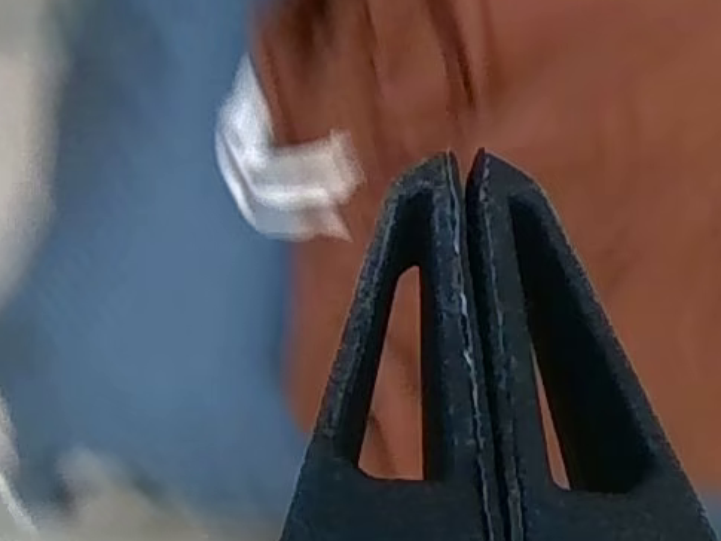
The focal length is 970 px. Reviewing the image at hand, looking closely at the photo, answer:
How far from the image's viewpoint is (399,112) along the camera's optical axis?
0.484 meters

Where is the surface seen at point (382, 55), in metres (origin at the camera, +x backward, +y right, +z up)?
(-0.481, 0.011, 0.108)

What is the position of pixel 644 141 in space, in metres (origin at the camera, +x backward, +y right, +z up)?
(-0.516, 0.153, 0.069)

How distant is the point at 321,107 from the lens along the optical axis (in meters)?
0.480

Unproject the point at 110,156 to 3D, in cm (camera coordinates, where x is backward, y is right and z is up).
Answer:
(-53.0, -13.8, 6.3)

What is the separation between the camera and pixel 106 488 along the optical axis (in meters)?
0.508

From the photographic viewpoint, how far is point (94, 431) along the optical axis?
501 mm

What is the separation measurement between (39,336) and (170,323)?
76 millimetres

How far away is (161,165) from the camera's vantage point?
0.512m

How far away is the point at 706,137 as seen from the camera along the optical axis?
20.90 inches

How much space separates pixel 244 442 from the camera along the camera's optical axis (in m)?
0.493

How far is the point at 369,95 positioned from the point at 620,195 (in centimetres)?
14.4

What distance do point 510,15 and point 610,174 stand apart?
0.338 feet

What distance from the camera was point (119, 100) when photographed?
1.765ft

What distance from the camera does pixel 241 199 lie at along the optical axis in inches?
19.41
